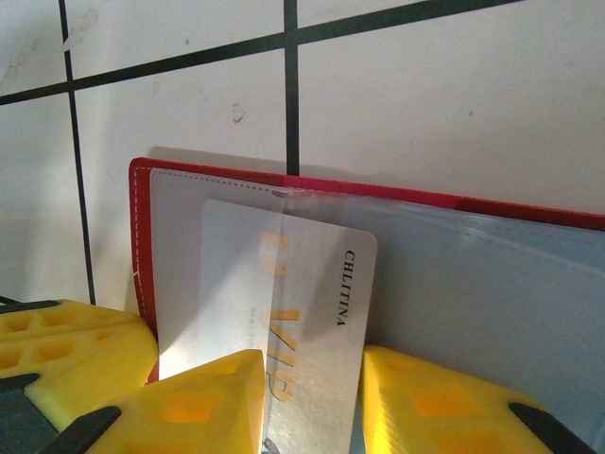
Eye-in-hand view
<question>How much up or down, in end-effector terms, separates the jaws' aim from the credit card at (x=284, y=284), in millimetres? Roughly is fine. Use a full sentence.</question>
<answer>Measured in the wrist cam image, the credit card at (x=284, y=284)'s vertical distance from the end effector's aim line is 16 mm up.</answer>
<question>How far do I shift left or right to line up with the credit card at (x=284, y=284), in millimetres? Roughly is fine. Use a full sentence.</question>
<answer>Taken left-right from the claw, the credit card at (x=284, y=284) is located 7 mm left.</answer>
<question>Quick check: fingertips to the credit card at (x=284, y=284), along the approach axis, how far, in millimetres? Roughly is fine. Use a full sentence.</question>
<answer>Looking down the gripper's axis, the fingertips are behind the credit card at (x=284, y=284) by 13 mm.</answer>
